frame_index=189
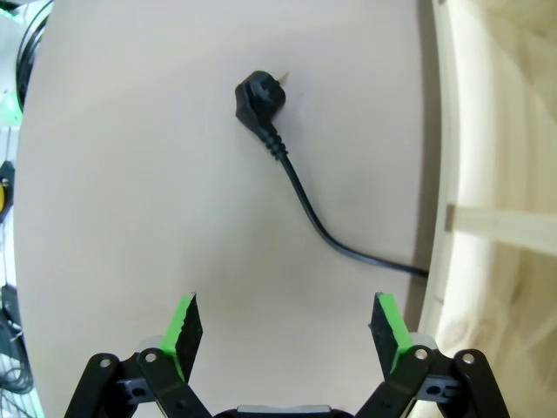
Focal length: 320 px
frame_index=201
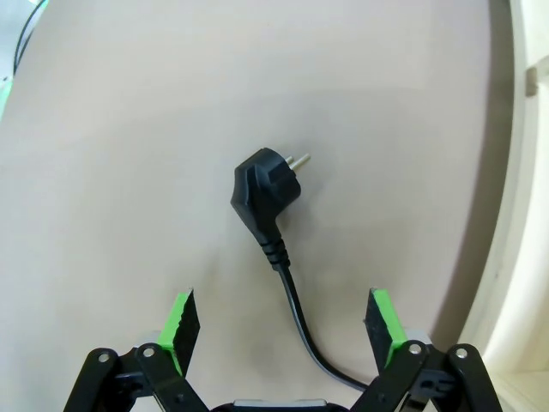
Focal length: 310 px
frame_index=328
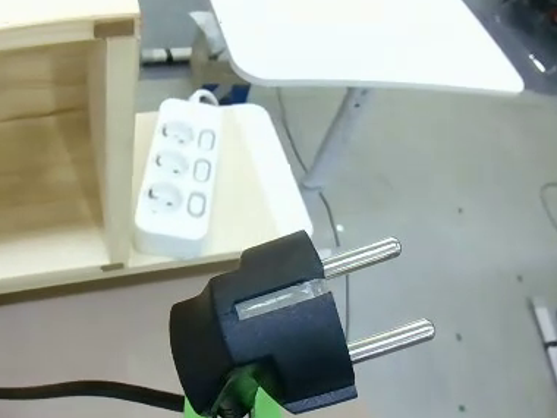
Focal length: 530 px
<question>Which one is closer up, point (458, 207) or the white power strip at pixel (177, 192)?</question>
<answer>white power strip at pixel (177, 192)</answer>
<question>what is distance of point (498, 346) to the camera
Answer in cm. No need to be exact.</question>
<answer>168</answer>
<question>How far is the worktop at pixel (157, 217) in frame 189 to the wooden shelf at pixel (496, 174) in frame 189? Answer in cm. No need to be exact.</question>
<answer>28</answer>
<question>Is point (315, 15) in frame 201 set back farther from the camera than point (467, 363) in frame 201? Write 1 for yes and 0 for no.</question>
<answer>1</answer>
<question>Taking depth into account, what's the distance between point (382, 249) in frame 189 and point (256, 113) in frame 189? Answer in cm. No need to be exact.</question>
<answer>16</answer>
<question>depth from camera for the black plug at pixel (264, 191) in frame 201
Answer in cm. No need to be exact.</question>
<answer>17</answer>
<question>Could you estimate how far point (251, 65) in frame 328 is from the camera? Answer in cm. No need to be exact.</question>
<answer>78</answer>
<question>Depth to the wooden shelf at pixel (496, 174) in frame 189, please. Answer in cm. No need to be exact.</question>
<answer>20</answer>
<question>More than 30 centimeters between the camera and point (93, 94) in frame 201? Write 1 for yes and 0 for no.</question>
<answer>0</answer>
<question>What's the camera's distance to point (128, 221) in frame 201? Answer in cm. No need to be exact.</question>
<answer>20</answer>
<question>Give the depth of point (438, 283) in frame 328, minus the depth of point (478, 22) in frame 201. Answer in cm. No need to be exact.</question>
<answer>156</answer>
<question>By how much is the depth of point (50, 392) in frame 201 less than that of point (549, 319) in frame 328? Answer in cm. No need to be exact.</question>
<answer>156</answer>
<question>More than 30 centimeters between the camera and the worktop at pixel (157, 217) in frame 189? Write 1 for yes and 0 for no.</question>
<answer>0</answer>
